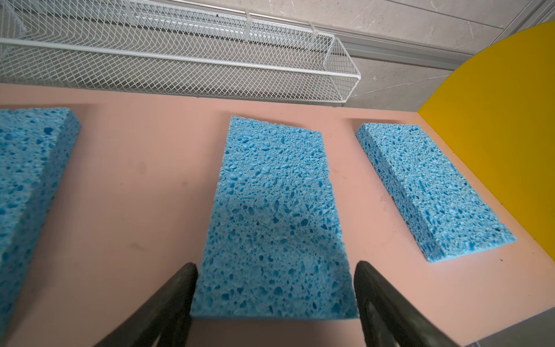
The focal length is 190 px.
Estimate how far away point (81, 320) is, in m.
0.082
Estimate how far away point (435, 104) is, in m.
0.239
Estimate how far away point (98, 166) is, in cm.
12.3
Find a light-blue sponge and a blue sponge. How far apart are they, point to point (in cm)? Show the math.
Light-blue sponge: at (455, 227), depth ≈ 13.6 cm
Blue sponge: at (274, 269), depth ≈ 8.9 cm
Offset in the image plane ≈ 12.7 cm
Depth offset = 13.6 − 8.9 = 4.7 cm
Total distance = √(offset in the image plane² + depth offset²) = √(12.7² + 4.7²) = 13.5 cm
